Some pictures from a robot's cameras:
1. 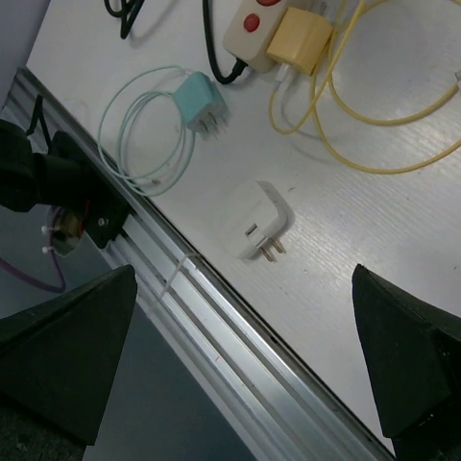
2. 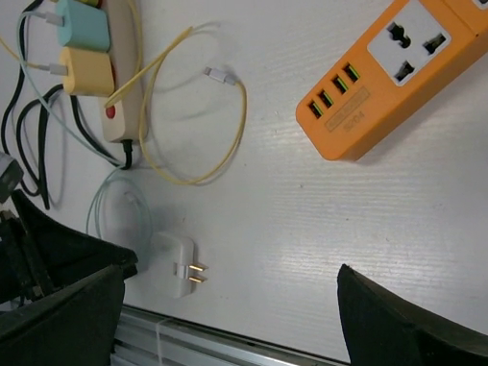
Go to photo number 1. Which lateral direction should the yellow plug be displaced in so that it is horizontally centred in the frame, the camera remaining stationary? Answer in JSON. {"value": "left"}
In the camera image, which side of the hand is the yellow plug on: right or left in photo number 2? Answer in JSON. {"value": "left"}
